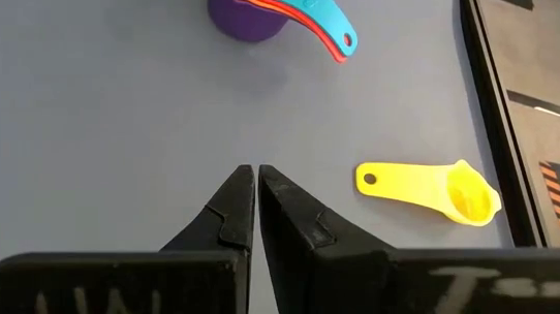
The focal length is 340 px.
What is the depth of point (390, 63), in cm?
36.2
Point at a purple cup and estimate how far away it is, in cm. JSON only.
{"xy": [251, 24], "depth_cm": 29.1}
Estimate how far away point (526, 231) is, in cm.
31.0
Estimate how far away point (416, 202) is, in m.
0.280
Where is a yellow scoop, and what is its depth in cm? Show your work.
Pixel: (449, 189)
Edges: (367, 163), (500, 203)
Size in pixels = sqrt((500 - 367)**2 + (203 - 163)**2) = 139 px
True size ~ 12.7 cm
Distance = focal length * true size / size in pixels = 340 * 12.7 / 139 = 31.1 cm
